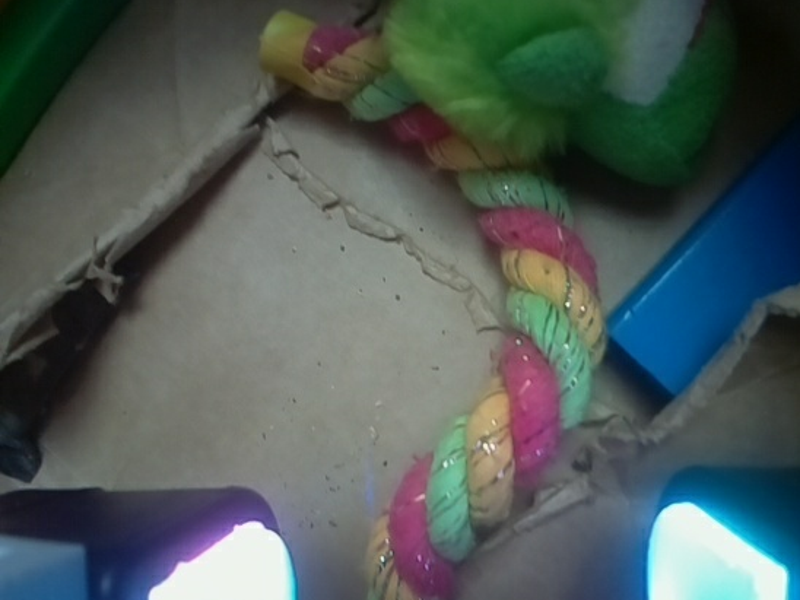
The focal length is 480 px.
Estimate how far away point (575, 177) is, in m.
0.102
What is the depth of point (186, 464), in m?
0.106
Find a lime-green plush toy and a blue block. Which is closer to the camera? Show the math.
Lime-green plush toy: at (540, 66), depth ≈ 6.7 cm
Blue block: at (745, 270), depth ≈ 8.7 cm
Depths: 6.7 < 8.7
Answer: lime-green plush toy
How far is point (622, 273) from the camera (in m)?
0.101
